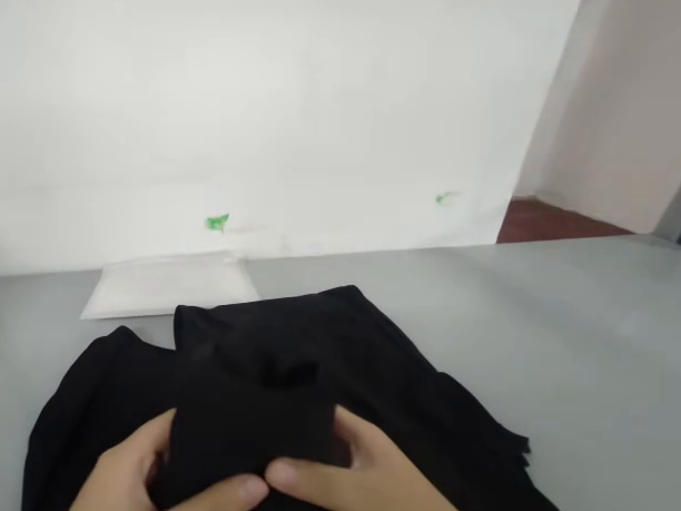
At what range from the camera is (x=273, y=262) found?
1.850 ft

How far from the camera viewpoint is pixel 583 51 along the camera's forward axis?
7.424 ft

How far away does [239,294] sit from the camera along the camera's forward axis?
46.7 centimetres

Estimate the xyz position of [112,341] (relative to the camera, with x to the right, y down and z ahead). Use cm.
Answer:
(-21.6, 11.8, 32.4)

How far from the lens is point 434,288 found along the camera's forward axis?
58.5 cm

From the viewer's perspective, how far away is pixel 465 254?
657 millimetres

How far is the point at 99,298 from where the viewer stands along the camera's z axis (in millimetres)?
389

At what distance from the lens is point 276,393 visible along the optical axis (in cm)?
19.7

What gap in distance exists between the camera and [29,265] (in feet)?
1.41

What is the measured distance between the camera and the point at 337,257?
61.8cm
